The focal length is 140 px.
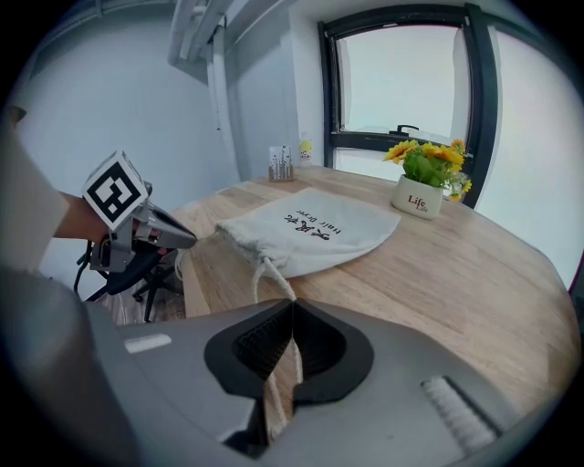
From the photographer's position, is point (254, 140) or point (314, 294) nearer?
point (314, 294)

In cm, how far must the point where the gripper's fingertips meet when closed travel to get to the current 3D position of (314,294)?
5.5

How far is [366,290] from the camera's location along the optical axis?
144 mm

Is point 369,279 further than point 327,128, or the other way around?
point 327,128

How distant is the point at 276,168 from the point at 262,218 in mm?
333

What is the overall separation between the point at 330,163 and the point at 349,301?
39.72 inches

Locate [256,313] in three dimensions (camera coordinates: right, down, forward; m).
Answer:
(-0.024, 0.053, 0.080)

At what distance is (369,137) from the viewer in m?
0.68

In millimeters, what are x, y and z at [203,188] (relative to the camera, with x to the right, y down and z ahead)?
(-966, -468, 1291)

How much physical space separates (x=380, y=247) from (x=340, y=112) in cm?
99.8

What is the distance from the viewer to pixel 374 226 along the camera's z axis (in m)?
0.24

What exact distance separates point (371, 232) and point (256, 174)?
1.24m

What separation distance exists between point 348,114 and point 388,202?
0.82 metres

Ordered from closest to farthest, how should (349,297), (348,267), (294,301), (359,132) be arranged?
(294,301), (349,297), (348,267), (359,132)

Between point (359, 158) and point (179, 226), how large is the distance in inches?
39.34

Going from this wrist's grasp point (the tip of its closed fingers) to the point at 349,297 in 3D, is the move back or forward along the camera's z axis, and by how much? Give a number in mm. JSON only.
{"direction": "forward", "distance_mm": 33}

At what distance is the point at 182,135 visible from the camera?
36.35 inches

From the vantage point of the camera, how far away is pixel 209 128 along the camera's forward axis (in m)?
1.06

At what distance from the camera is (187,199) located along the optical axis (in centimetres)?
120.6

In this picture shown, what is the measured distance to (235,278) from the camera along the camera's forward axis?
17.2cm

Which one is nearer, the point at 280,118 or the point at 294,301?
the point at 294,301

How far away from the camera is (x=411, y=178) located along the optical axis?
0.814ft

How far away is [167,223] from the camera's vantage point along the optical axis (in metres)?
0.20

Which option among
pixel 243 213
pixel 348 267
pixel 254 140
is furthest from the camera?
pixel 254 140

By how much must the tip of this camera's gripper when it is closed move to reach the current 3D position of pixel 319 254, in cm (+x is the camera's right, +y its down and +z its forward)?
(4.1, -2.3, 7.3)

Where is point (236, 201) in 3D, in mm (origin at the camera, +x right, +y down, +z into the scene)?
(-177, -95, 403)

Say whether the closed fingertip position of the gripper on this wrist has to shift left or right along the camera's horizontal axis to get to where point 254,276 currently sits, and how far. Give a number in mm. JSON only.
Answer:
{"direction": "left", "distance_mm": 43}
